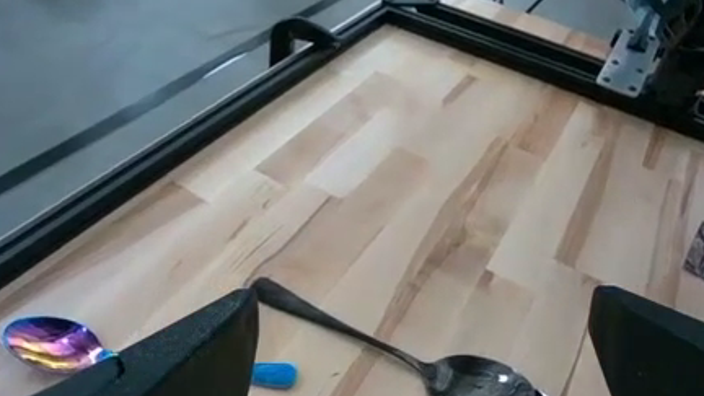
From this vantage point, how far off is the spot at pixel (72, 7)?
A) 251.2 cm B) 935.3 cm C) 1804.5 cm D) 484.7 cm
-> A)
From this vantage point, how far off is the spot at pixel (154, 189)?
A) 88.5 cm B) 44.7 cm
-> B)
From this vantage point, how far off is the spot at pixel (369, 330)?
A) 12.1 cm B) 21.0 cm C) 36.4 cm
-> C)
